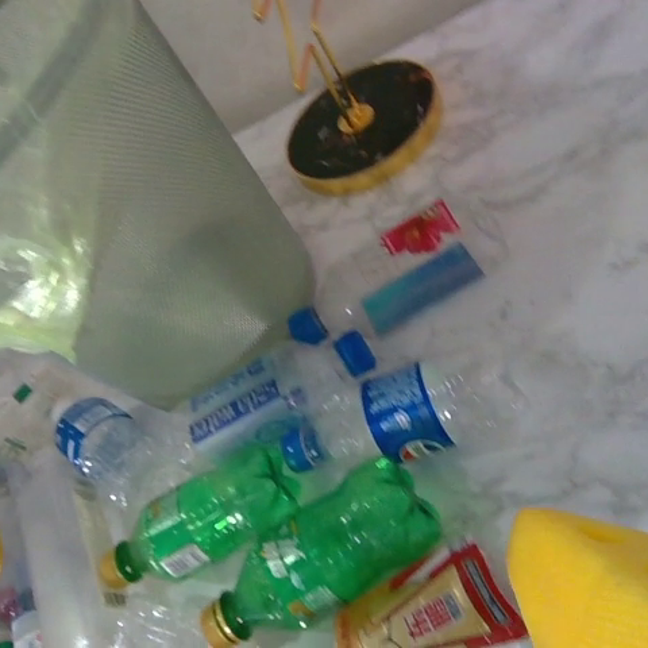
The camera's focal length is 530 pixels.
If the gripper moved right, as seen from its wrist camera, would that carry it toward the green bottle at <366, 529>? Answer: Yes.
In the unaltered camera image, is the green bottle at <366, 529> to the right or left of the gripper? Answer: Right.
